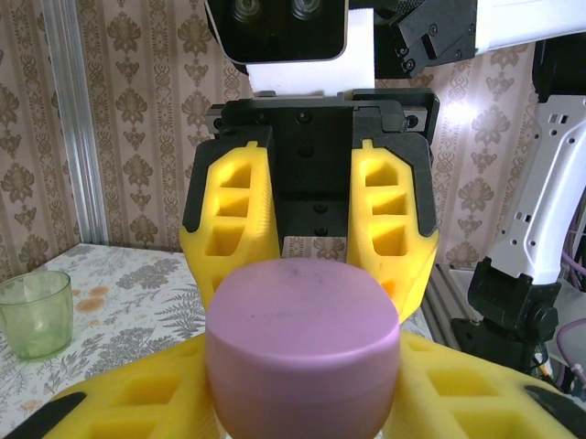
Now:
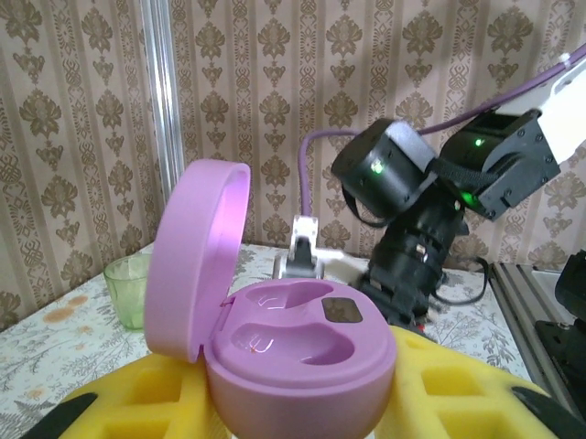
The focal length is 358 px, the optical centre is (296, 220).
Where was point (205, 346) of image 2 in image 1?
moved
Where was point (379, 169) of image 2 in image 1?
hidden
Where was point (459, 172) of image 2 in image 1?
moved
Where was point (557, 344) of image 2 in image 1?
[468, 340]
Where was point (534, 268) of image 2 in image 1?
[451, 267]
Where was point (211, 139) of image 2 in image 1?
[128, 140]
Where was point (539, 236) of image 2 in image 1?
[455, 236]
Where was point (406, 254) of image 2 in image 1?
hidden
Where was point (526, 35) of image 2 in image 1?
hidden
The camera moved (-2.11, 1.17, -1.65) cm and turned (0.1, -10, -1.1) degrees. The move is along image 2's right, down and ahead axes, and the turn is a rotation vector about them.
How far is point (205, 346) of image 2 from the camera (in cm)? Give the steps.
In image 1: it moved, so can't triangulate
Depth ≈ 7.0 cm
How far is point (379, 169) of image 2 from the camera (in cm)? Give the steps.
In image 1: hidden, so can't triangulate
Depth ≈ 27.5 cm
